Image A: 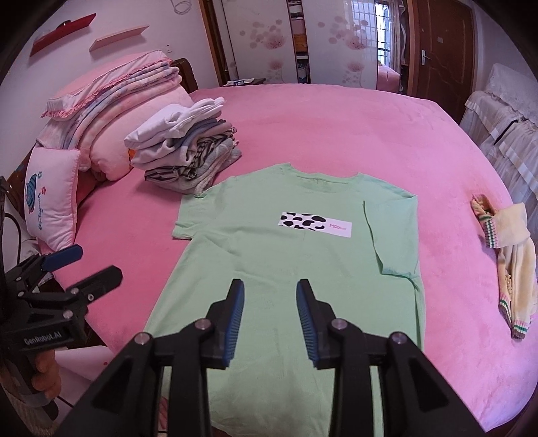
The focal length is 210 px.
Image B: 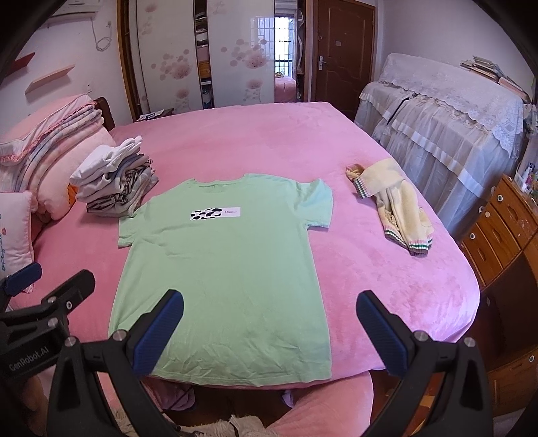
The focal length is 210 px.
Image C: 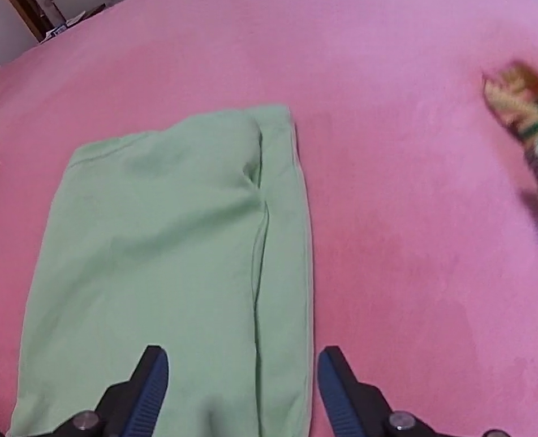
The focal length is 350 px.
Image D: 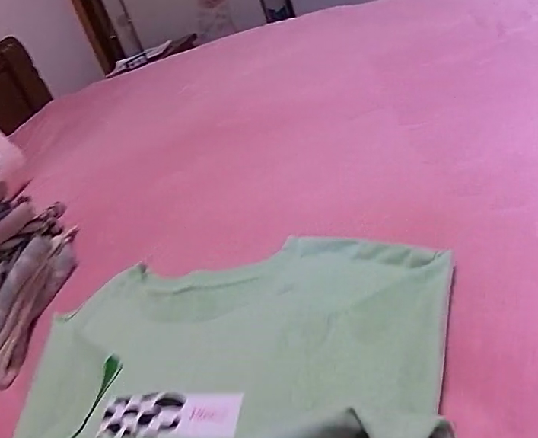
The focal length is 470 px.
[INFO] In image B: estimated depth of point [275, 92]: 1886 millimeters
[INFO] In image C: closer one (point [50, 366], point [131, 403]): point [131, 403]
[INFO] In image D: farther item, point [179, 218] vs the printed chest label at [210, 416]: point [179, 218]
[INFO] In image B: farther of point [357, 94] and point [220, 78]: point [357, 94]
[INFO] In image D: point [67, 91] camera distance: 2129 millimeters
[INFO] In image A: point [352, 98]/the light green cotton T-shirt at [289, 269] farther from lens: point [352, 98]
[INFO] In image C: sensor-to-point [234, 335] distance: 187 millimeters
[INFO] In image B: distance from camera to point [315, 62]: 1999 millimeters
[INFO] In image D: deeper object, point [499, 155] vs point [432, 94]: point [432, 94]
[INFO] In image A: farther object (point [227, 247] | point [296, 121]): point [296, 121]
